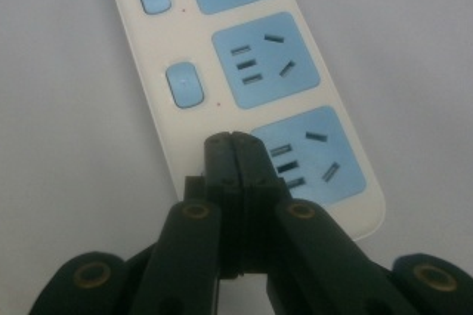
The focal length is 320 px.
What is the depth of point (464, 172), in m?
0.15
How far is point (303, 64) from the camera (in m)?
0.12
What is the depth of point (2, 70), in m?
0.16
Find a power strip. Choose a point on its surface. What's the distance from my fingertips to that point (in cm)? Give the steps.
Where the fingertips would meet: pixel (227, 156), depth ≈ 11.2 cm
Power strip: pixel (235, 77), depth ≈ 12.4 cm
Ahead = object depth - fingertip depth = 12.4 - 11.2 = 1.2 cm
Right of the fingertips ≈ 0.4 cm
Down from the fingertips ≈ -3.0 cm
Straight-line distance = √(ahead² + right² + down²) = √(1.2² + 0.4² + (-3.0)²) = 3.3 cm
